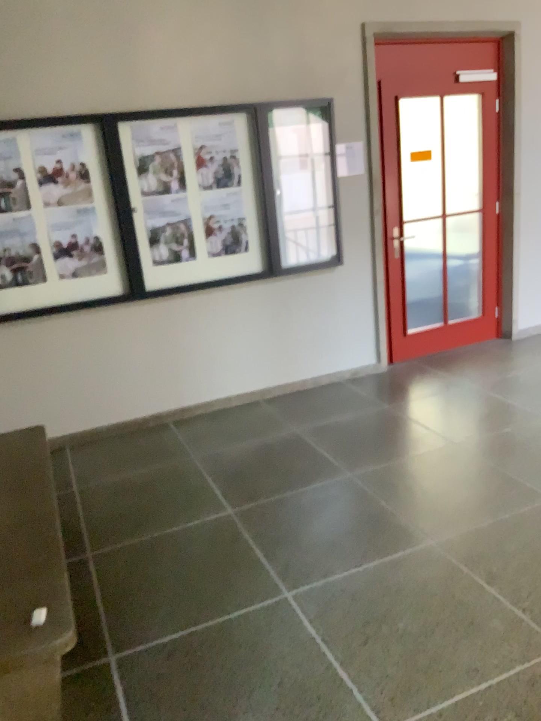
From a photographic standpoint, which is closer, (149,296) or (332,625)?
(332,625)

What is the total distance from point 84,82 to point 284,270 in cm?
172

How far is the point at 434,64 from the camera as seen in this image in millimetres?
4418

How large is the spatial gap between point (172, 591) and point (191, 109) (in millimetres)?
2847

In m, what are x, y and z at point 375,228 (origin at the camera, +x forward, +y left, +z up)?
(4.52, -0.79, 0.93)

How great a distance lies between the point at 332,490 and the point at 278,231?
1.93m

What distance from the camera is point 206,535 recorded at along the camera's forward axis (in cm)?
279

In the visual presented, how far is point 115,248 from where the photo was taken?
12.6 feet

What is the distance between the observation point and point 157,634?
2.20 m

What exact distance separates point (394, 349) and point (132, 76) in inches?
107

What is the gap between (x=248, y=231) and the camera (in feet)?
13.6

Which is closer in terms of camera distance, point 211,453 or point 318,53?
point 211,453

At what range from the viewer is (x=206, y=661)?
2.06m

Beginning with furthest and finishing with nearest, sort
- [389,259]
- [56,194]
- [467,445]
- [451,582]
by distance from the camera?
[389,259] > [56,194] > [467,445] > [451,582]

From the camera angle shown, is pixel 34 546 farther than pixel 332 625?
No

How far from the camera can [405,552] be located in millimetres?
2531

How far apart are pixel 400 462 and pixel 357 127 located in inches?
93.7

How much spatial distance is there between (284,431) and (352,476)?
740mm

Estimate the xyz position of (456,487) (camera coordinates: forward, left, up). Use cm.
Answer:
(297, -92, -66)

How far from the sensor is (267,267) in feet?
13.9

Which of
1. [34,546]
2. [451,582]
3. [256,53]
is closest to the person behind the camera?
[34,546]

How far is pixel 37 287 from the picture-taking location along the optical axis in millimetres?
3707

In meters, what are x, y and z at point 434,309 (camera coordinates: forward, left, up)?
(5.00, -1.36, 0.35)
